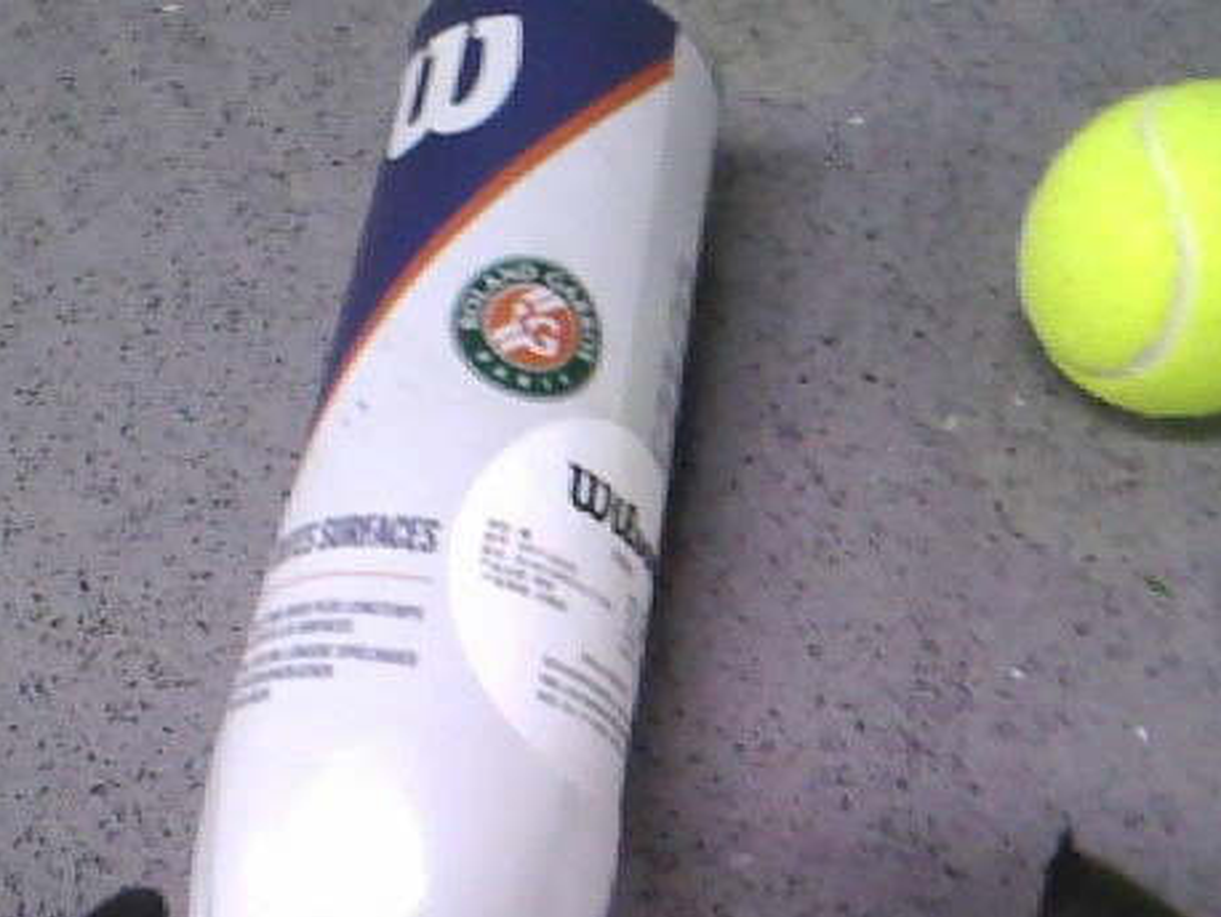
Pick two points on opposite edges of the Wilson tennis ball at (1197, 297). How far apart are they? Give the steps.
Actual size ≈ 6.6 cm
Edge pixels: (1197, 81), (1197, 414)
Size in pixels = 414 − 81 = 333 px
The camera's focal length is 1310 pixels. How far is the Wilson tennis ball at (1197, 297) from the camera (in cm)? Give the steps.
Distance from the camera = focal length × actual size / size in pixels = 1310 × 6.6 / 333 = 26.0 cm
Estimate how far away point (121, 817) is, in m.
0.287
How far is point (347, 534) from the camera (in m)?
0.228
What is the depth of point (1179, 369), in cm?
26.5
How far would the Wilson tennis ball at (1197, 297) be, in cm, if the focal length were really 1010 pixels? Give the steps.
Distance from the camera = focal length × actual size / size in pixels = 1010 × 6.6 / 333 = 20.0 cm
